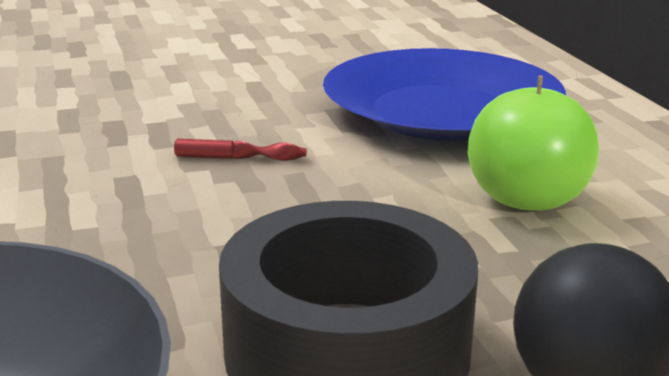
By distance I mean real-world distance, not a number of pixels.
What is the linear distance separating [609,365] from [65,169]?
374mm

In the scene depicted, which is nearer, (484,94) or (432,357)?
(432,357)

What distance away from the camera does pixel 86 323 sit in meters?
0.385

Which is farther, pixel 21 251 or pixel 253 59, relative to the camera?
pixel 253 59

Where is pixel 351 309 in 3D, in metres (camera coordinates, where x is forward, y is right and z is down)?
(0.357, 0.007, 0.047)

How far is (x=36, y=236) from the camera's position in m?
0.506

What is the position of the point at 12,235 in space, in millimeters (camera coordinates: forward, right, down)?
(508, -178, 26)

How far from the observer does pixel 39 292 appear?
39.7cm

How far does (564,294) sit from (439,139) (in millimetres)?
289

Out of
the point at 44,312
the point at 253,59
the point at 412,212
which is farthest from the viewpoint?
the point at 253,59

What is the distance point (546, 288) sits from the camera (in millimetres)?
359

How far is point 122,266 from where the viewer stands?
1.570 feet

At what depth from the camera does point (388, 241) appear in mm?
427

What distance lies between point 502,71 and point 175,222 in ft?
1.034

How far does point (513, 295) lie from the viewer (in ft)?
1.498

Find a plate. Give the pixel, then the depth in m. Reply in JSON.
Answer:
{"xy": [429, 88], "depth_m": 0.715}

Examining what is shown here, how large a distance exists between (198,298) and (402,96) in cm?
30.0

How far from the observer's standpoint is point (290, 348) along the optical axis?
352 mm
